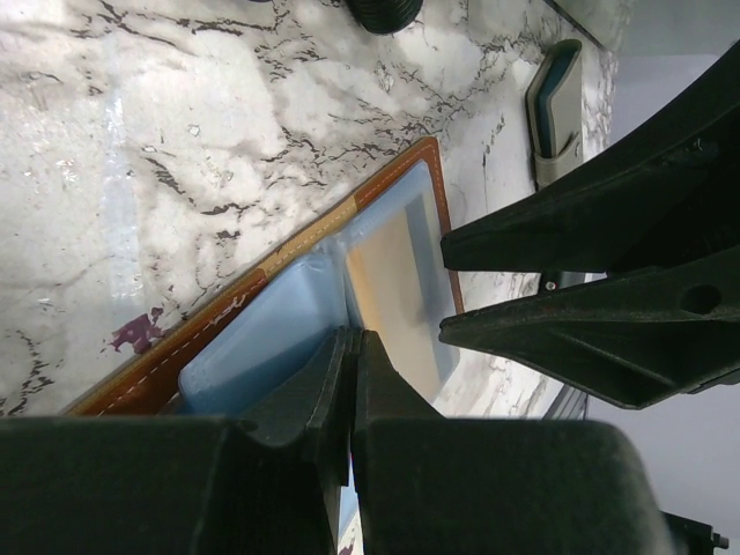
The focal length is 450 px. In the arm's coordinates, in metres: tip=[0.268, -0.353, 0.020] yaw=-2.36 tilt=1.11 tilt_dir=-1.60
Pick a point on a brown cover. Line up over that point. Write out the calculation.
Brown cover: pixel (142, 386)
Where the gripper would land: (332, 335)
Gap right in the picture ≈ -0.066 m
Gap up in the picture ≈ 0.006 m (measured in the arm's xy plane; from this camera angle, the point appears below the landing spot)
Picture right, in the arm's axes = (cos(yaw), sin(yaw)) = (cos(-2.36), sin(-2.36)) = (-0.710, -0.704)
Picture up, in the arm's axes = (-sin(yaw), cos(yaw)) = (0.704, -0.710)
Move = gap right * picture right + gap up * picture up = -0.066 * (-0.710, -0.704) + 0.006 * (0.704, -0.710) = (0.051, 0.042) m
Target = tip + move = (0.268, -0.353) + (0.051, 0.042) = (0.319, -0.311) m
Distance to move = sqrt(0.051^2 + 0.042^2) = 0.066 m
Lined up to begin with (within 0.02 m)? 0.066 >= 0.02, so no
